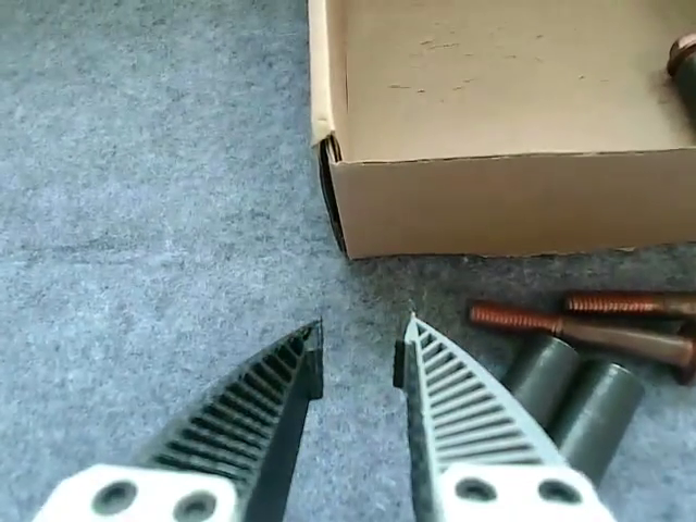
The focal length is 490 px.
Depth estimate for the carpet located at (131, 163), please. Use centimetres. A rough figure will do.
21cm
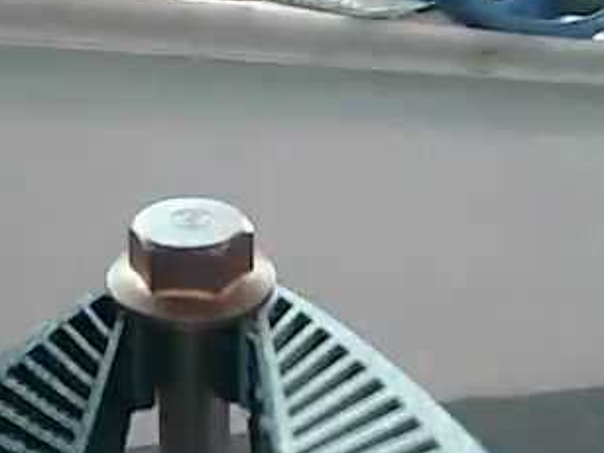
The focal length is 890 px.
Depth estimate for point (286, 28), please. Use centimetres. A rough figure will do.
45cm
